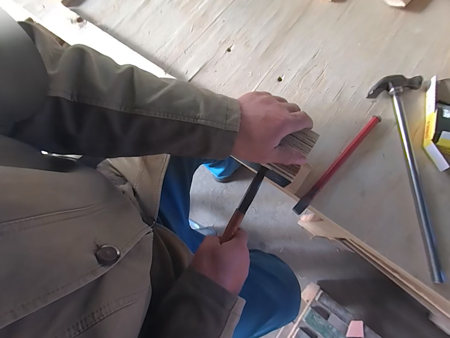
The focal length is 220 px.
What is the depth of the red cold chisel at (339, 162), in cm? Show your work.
Edges: (378, 116), (295, 213)
Physical span across the view ≈ 23.1 cm
Apparent span = √((378 − 295)² + (213 − 116)²) = 128 px
Distance from the camera = focal length × physical span / apparent span = 220 × 23.1 / 128 = 39.7 cm
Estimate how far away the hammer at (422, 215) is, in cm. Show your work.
Edges: (413, 76), (435, 283)
Physical span across the view ≈ 37.3 cm
Apparent span = √((435 − 413)² + (283 − 76)²) = 208 px
Distance from the camera = focal length × physical span / apparent span = 220 × 37.3 / 208 = 39.5 cm
